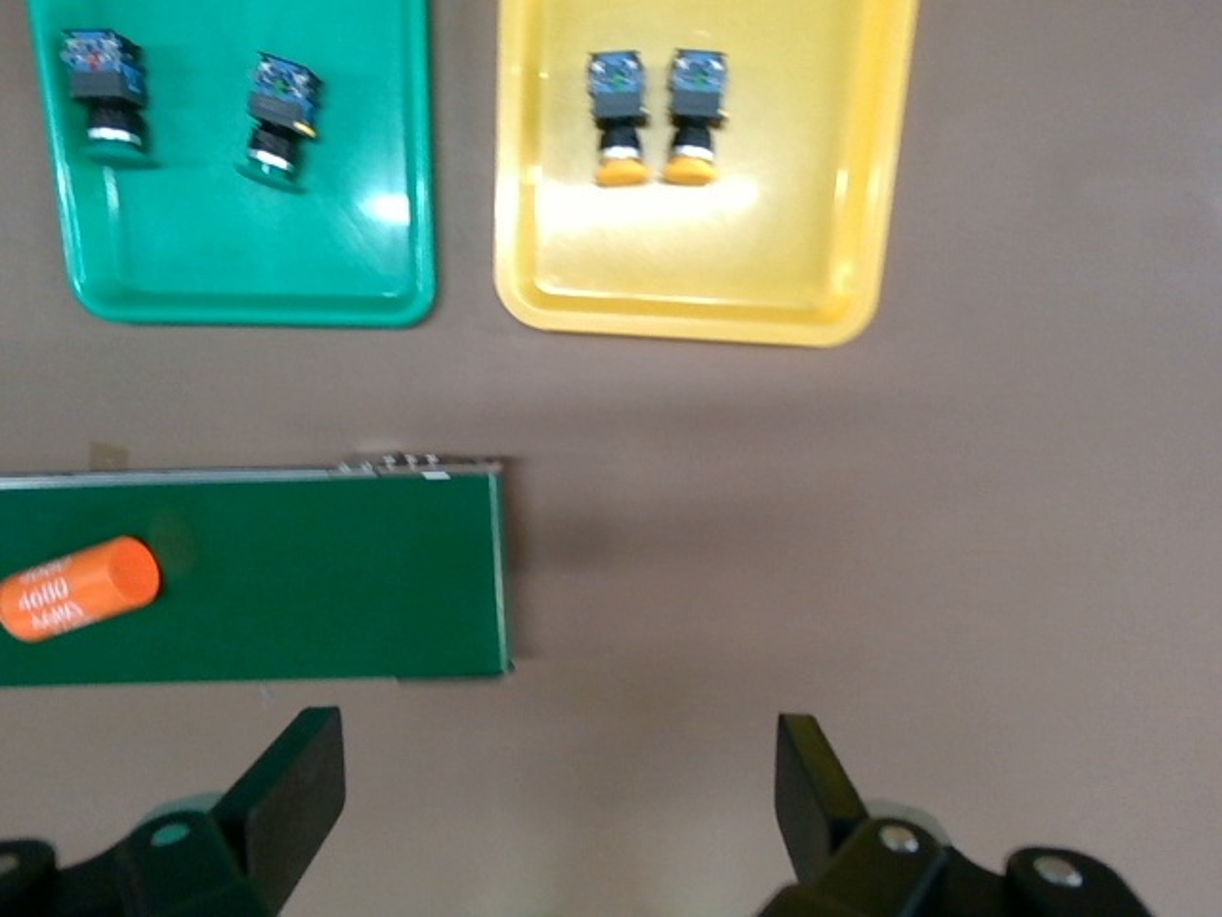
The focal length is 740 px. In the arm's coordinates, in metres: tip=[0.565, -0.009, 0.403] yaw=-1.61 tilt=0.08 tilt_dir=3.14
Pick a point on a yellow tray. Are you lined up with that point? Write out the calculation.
Yellow tray: at (766, 256)
Where the gripper would land: (594, 436)
Gap right in the picture ≈ 0.127 m
Gap up in the picture ≈ 0.130 m
Picture right, in the arm's axes = (cos(yaw), sin(yaw)) = (cos(-1.61), sin(-1.61)) = (-0.039, -0.999)
Picture up, in the arm's axes = (-sin(yaw), cos(yaw)) = (0.999, -0.039)
Move = gap right × picture right + gap up × picture up = 0.127 × (-0.039, -0.999) + 0.130 × (0.999, -0.039) = (0.125, -0.132) m
Target = tip + move = (0.565, -0.009) + (0.125, -0.132) = (0.690, -0.141) m
Length of the move = √(0.125² + (-0.132)²) = 0.182 m
Lined up (within 0.02 m)? 0.182 ≥ 0.02, so no
